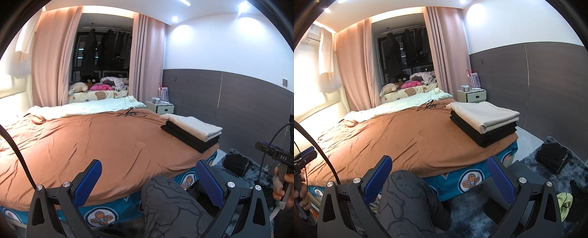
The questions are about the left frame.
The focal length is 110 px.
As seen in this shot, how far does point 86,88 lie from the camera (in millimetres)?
1628

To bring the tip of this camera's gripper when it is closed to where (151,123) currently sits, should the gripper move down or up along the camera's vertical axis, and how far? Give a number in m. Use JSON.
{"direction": "up", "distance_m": 0.068}

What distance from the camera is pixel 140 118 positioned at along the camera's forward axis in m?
1.106

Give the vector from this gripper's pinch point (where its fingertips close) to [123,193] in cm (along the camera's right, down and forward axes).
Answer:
(-9.4, 21.4, 23.2)

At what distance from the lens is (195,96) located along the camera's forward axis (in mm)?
1726

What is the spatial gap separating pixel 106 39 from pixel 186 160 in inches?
104.39

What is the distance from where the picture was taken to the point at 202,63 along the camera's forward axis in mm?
1474

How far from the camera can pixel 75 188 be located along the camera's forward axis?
6.4 cm

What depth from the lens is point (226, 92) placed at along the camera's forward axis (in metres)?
1.270

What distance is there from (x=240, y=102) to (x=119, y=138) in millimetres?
1529

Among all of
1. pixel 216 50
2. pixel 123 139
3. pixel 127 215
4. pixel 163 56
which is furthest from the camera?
pixel 163 56

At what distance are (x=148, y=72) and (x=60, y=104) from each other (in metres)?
1.695

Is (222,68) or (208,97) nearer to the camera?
(222,68)

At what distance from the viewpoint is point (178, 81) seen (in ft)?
6.475

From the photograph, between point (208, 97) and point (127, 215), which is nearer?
point (127, 215)

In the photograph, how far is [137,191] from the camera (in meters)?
0.409

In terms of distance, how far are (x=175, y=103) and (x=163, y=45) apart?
4.370ft

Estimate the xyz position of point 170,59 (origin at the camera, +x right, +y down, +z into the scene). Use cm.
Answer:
(46.1, -141.6, 205.9)

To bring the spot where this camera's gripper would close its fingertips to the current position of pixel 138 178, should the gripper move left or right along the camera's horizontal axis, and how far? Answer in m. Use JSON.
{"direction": "left", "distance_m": 0.036}

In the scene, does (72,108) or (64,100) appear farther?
(64,100)

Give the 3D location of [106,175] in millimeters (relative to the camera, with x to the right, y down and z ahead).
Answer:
(-163, 194, 396)

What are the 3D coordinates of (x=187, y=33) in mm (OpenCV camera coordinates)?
(745, -1800, 1523)

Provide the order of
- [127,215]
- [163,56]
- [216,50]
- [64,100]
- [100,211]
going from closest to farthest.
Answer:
[100,211], [127,215], [216,50], [64,100], [163,56]

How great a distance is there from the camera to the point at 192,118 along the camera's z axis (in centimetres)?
89.7

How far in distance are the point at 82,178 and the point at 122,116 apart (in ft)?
3.574

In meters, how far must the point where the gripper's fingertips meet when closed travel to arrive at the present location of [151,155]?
0.445

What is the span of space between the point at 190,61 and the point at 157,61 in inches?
27.10
